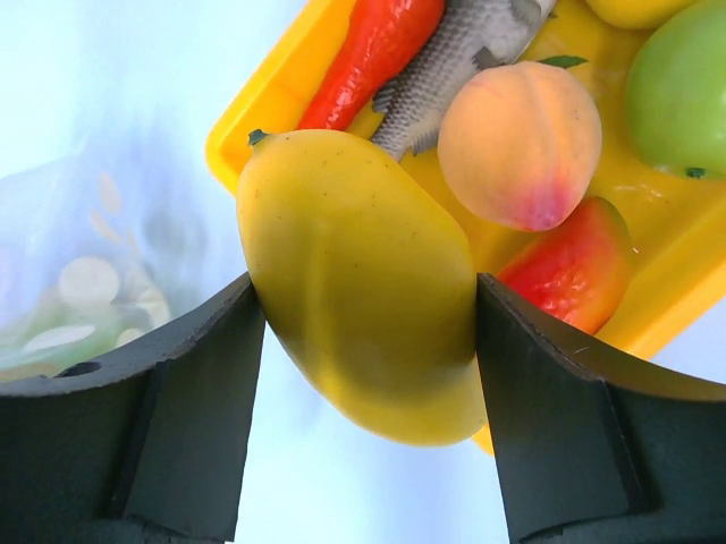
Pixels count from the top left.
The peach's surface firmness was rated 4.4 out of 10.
Which of these two is further from the camera: the red chilli seen at <374, 51>, the green apple seen at <681, 91>?
Answer:
the red chilli
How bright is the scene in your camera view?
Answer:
Brightly lit
Report the point-to-point distance between the red chilli seen at <374, 51> and the yellow toy fruit seen at <357, 283>. Use millimetres.
Answer:
171 mm
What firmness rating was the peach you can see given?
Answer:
4.4 out of 10
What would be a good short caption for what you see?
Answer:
Gripper holding a yellow fruit above a tray
Am I right that the spot at pixel <205, 333> is closer to the camera than the red-orange mango seen at <567, 266>, or not? Yes or no?
Answer:
yes
how far away is the yellow toy fruit seen at <357, 283> from the camera in this shot
Use millimetres.
Answer:
113 mm
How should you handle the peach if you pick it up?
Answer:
Grip it gently around its sides so it doesn't roll or slip away.
